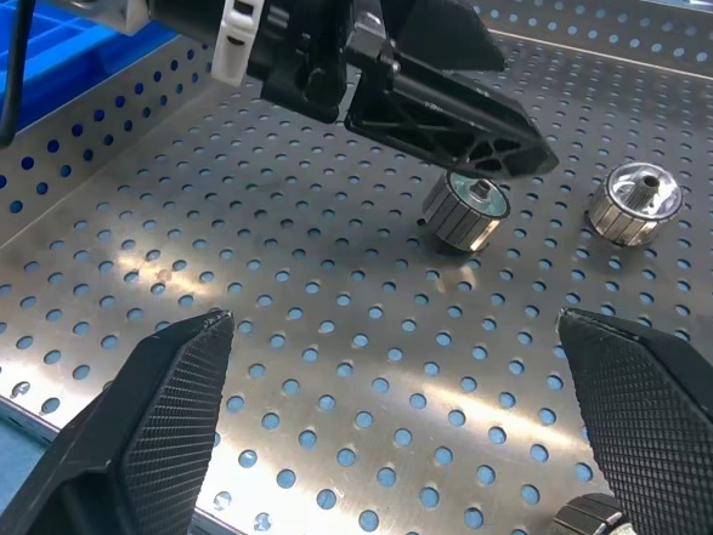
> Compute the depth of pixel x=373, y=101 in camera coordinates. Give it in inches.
Roughly 6.2in from the viewpoint.
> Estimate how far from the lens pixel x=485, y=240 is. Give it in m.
Roughly 0.242m.
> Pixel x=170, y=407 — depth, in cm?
About 6.9cm.
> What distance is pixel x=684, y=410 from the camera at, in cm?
Somewhere near 6.7cm.
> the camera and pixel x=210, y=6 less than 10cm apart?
no
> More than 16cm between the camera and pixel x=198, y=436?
no
